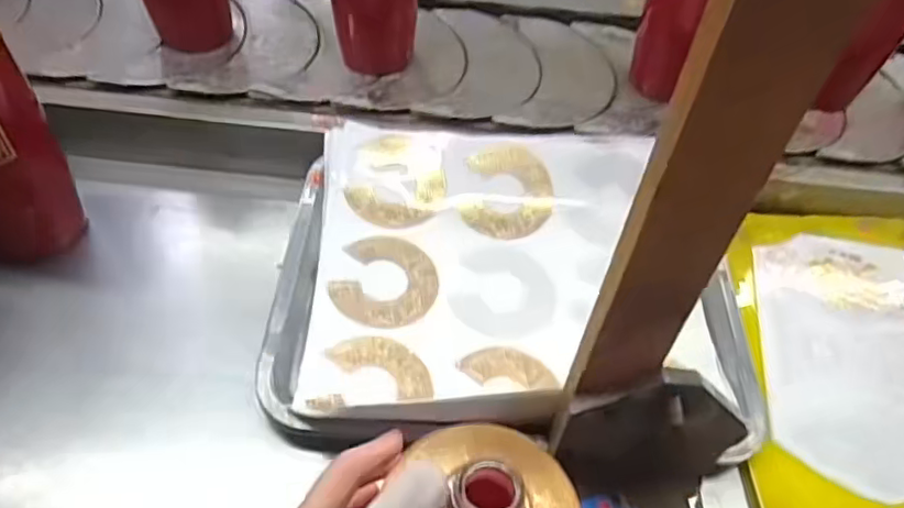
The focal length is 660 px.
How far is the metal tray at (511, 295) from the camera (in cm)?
51.6
